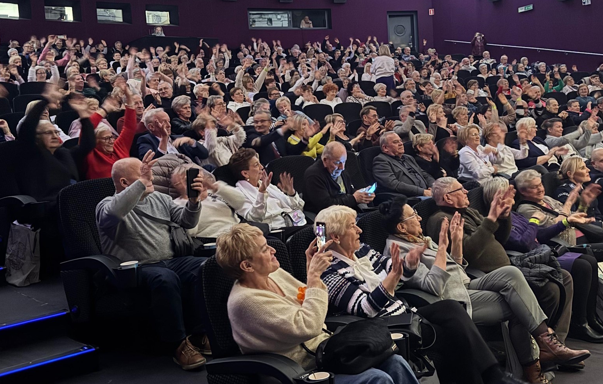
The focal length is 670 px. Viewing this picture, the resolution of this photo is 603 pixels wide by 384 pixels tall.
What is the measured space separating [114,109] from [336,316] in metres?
2.43

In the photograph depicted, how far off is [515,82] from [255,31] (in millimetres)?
6517

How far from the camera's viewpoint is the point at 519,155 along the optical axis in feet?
15.5

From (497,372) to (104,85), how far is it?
499 cm

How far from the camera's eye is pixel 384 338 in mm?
1861

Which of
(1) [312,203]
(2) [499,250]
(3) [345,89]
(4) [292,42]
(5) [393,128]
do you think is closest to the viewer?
(2) [499,250]

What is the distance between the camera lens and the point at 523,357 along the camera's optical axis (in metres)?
2.56

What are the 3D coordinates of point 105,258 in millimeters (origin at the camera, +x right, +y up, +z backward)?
(-707, -242, -2452)

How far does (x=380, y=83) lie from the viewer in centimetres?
729

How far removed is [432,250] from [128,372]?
1.26m

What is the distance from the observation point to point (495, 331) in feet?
8.76

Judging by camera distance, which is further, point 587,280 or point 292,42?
point 292,42

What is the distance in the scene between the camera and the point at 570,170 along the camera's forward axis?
12.3 feet

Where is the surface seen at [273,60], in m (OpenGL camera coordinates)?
(-0.41, 2.00, -10.37)

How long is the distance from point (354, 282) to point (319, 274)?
1.11 feet

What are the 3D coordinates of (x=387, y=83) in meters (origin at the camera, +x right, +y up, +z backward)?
(1.09, 1.36, -8.53)

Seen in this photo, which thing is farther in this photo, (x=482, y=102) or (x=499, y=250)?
(x=482, y=102)

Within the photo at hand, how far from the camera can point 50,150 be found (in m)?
3.14

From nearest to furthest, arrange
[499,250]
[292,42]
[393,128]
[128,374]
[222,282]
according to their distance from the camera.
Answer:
[222,282] < [128,374] < [499,250] < [393,128] < [292,42]

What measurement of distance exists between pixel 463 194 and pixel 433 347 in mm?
842

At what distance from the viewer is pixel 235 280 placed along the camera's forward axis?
74.9 inches

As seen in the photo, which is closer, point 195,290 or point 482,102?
point 195,290

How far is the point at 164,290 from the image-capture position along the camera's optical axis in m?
2.43
